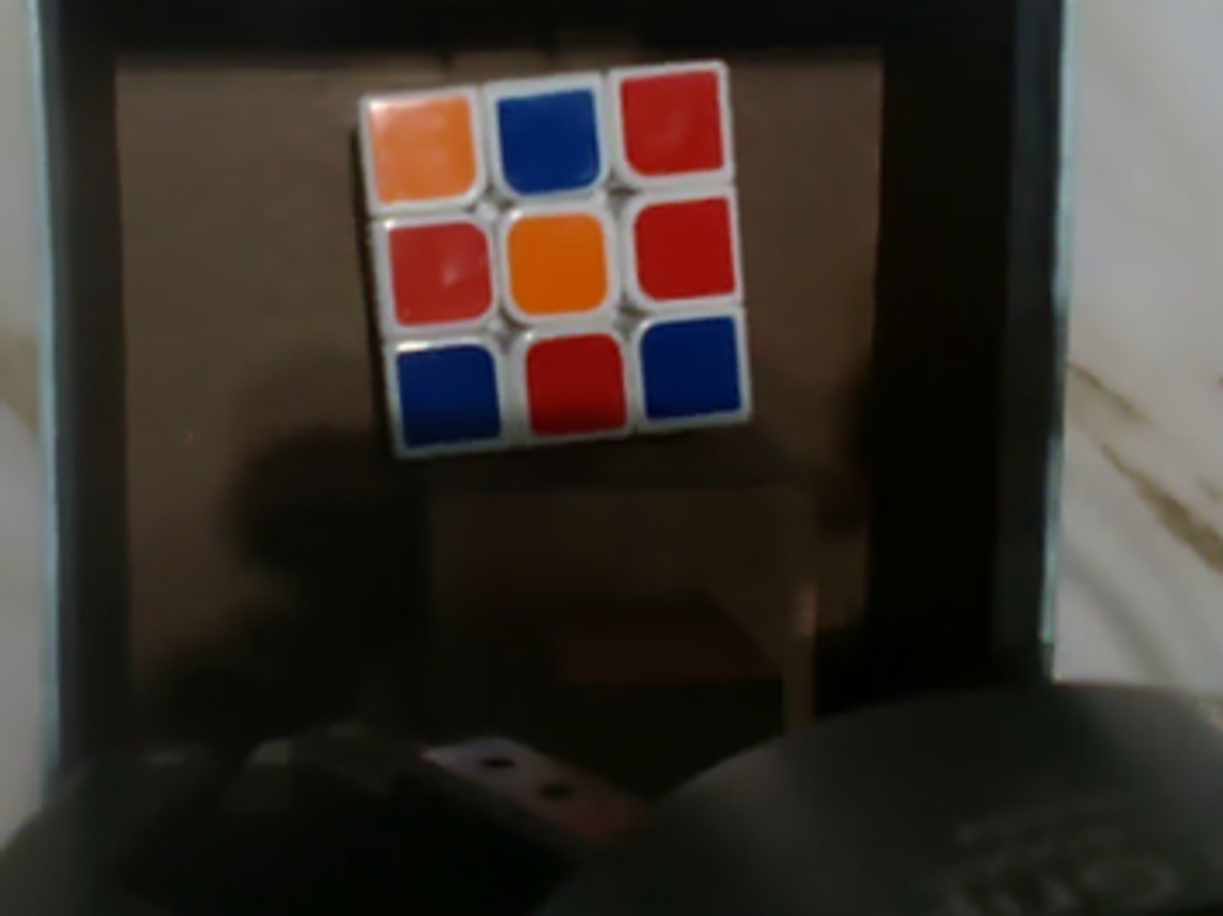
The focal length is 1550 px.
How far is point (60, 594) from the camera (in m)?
0.23
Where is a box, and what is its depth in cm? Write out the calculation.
Position in the image: (621, 597)
Opposite edges: (51, 362), (1064, 359)
Apparent size = √((1064 - 51)² + (362 - 359)²) = 1013 px
Real size ≈ 14.9 cm
Distance = focal length · real size / apparent size = 1550 · 14.9 / 1013 = 22.8 cm
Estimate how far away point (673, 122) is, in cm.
23.1
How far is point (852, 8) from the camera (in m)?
0.28
